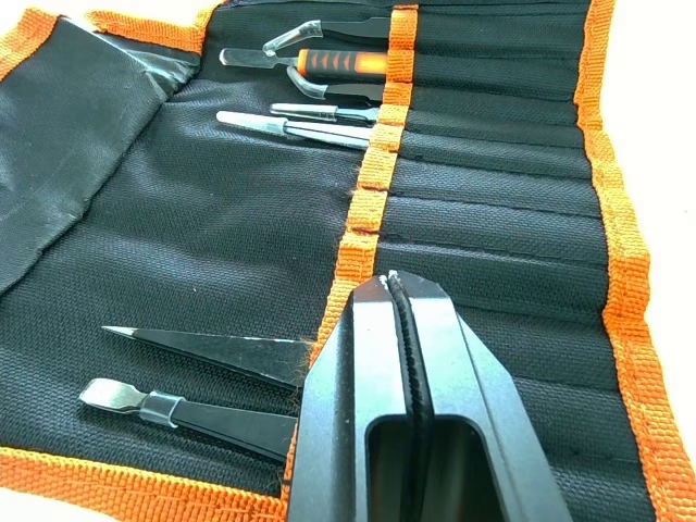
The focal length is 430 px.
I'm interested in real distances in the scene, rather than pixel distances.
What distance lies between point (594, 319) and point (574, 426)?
27 mm

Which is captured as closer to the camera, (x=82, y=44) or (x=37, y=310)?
(x=37, y=310)

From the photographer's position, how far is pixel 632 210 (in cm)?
12.4

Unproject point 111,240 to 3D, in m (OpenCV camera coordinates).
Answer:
(-0.074, -0.006, 0.133)

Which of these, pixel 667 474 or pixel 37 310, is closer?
pixel 667 474

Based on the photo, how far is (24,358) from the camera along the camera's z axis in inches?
4.34

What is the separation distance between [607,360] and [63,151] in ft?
0.607

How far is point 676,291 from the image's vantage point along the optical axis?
11.1 centimetres

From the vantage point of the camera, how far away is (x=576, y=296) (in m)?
0.105

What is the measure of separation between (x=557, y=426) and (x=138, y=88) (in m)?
0.181

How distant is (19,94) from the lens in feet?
0.543

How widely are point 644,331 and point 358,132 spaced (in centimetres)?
10.4

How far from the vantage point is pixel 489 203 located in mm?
127

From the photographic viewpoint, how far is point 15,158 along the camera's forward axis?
148mm

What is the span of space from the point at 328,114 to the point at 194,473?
12.1 centimetres

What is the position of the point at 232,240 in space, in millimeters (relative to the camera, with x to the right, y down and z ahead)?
(-35, -6, 130)

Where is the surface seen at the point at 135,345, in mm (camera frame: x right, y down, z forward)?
(-55, 22, 110)

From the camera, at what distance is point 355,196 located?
0.412 feet

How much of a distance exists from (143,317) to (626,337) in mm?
128

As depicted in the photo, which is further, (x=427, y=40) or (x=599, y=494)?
(x=427, y=40)

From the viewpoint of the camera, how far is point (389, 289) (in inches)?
3.30

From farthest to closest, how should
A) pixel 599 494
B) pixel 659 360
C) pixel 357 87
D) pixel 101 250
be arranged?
pixel 357 87 → pixel 101 250 → pixel 659 360 → pixel 599 494

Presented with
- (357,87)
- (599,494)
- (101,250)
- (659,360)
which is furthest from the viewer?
(357,87)
